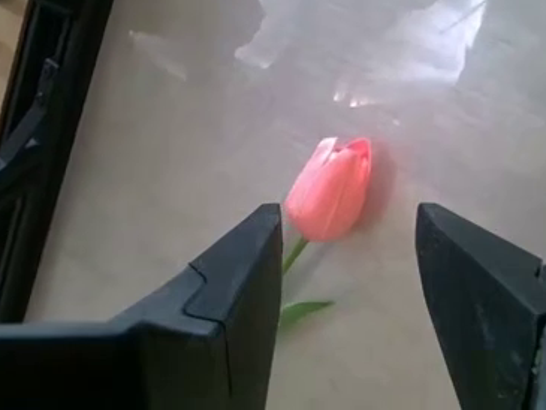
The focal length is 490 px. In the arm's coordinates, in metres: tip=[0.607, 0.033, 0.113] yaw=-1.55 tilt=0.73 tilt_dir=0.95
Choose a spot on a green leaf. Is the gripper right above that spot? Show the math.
Green leaf: at (298, 310)
Where the gripper would land: (491, 198)
Gap right in the image: about -0.091 m
Gap up in the image: about -0.059 m
Image right, in the arm's axes = (cos(yaw), sin(yaw)) = (cos(-1.55), sin(-1.55)) = (0.021, -1.000)
Image up, in the arm's axes = (-sin(yaw), cos(yaw)) = (1.000, 0.021)
Move = gap right * image right + gap up * image up = -0.091 * (0.021, -1.000) + (-0.059) * (1.000, 0.021) = (-0.061, 0.090) m
Goal = tip + move = (0.607, 0.033) + (-0.061, 0.090) = (0.546, 0.123) m
Length of the move = sqrt((-0.061)^2 + 0.090^2) = 0.109 m
Lined up (within 0.02 m)? 0.109 >= 0.02, so no
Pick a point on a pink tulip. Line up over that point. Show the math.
Pink tulip: at (328, 192)
Where the gripper would land: (491, 198)
Gap right in the image: about -0.060 m
Gap up in the image: about 0.001 m
Image right, in the arm's axes = (cos(yaw), sin(yaw)) = (cos(-1.55), sin(-1.55)) = (0.021, -1.000)
Image up, in the arm's axes = (-sin(yaw), cos(yaw)) = (1.000, 0.021)
Move = gap right * image right + gap up * image up = -0.060 * (0.021, -1.000) + 0.001 * (1.000, 0.021) = (0.000, 0.060) m
Goal = tip + move = (0.607, 0.033) + (0.000, 0.060) = (0.607, 0.093) m
Length of the move = sqrt(0.000^2 + 0.060^2) = 0.060 m
Lined up before moving (within 0.02 m)? 0.060 >= 0.02, so no
